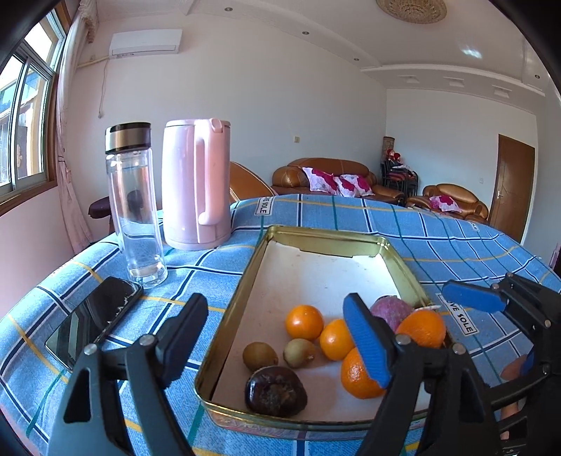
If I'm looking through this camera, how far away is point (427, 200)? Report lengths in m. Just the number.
2.779
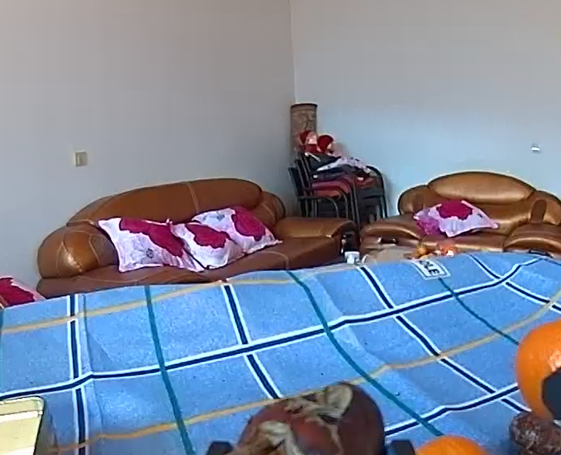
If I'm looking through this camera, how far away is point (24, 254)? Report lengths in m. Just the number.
2.521
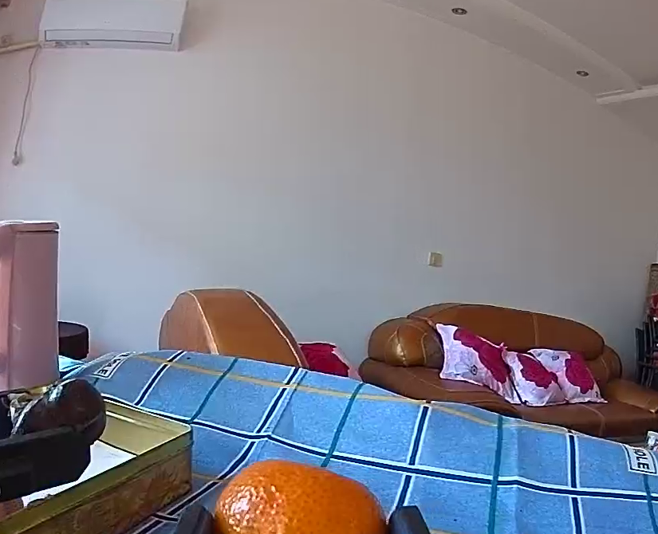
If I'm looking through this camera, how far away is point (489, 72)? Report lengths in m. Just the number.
3.251
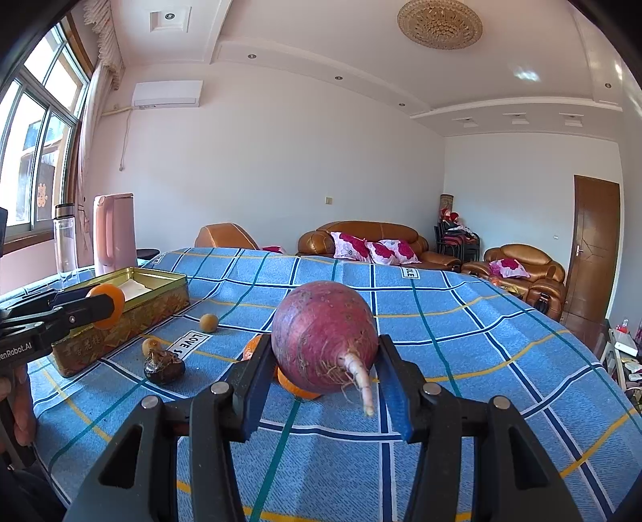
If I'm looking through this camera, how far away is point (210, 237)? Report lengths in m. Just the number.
1.460
